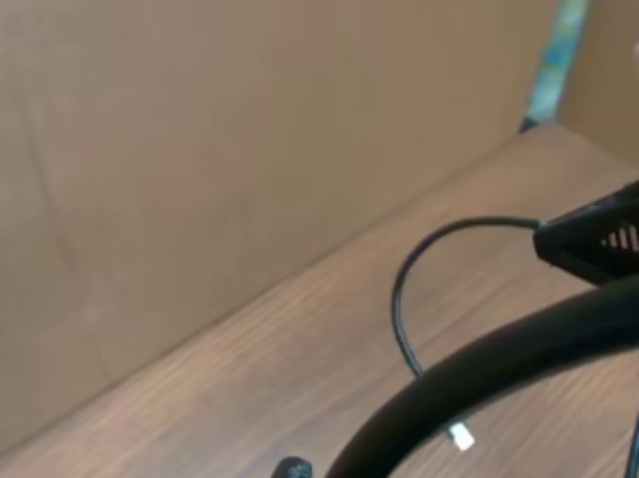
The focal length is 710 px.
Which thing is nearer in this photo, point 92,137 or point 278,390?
point 92,137

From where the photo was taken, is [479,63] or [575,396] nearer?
[575,396]

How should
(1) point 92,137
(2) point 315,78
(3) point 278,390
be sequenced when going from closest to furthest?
(1) point 92,137
(2) point 315,78
(3) point 278,390

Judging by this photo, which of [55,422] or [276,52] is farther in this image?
[55,422]

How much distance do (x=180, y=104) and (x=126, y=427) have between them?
1.058 ft

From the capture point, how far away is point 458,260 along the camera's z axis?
2.817 feet

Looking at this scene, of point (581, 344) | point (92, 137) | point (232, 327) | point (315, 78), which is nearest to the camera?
point (581, 344)

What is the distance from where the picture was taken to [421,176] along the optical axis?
91.2 cm

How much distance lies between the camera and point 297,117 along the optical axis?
0.693 meters

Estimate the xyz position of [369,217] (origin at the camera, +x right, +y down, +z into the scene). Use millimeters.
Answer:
(63, -27, 882)

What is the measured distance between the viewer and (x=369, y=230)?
89.4 cm

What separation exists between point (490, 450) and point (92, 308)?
401 millimetres

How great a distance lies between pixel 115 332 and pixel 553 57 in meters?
0.697

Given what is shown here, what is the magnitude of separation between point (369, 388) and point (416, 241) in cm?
22.8

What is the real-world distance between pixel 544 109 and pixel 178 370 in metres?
0.671

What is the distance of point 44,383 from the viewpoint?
659mm

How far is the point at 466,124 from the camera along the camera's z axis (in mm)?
920

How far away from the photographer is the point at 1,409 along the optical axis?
0.640m

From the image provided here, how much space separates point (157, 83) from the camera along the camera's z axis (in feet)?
1.842

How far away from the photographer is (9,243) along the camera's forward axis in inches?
21.72

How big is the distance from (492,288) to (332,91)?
0.306 meters

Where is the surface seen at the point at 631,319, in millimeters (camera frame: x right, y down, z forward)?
(28, 7, 61)

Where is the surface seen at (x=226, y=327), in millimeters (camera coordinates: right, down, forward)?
(-103, 98, 783)
